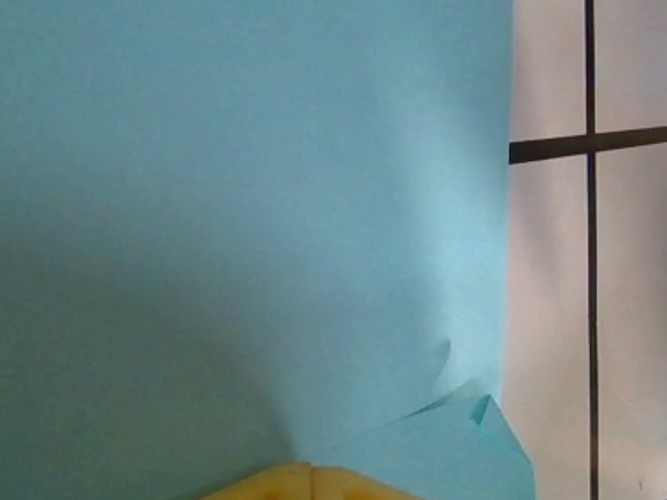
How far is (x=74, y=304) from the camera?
0.07 m

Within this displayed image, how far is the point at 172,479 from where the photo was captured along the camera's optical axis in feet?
0.27

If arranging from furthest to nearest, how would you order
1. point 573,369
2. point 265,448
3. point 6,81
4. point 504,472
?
point 573,369
point 504,472
point 265,448
point 6,81

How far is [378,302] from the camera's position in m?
0.11

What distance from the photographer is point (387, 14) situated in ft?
0.34

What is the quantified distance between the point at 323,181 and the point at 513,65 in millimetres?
51

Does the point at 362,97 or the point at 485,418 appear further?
the point at 485,418

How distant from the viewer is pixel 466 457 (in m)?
0.12

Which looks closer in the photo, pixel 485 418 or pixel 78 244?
pixel 78 244

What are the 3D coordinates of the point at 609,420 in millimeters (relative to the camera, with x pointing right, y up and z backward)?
(64, -40, -165)

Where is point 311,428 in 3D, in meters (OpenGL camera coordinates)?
(-0.003, -0.025, -0.098)

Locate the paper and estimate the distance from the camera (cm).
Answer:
(139, 141), 7.6 cm

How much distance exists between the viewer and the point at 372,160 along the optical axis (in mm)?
103

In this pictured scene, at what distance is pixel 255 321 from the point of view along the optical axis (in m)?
0.09

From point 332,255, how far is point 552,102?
0.07m

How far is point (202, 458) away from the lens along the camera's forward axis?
0.279ft

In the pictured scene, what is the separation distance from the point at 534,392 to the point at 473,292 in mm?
31

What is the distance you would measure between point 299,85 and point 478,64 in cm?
4.1
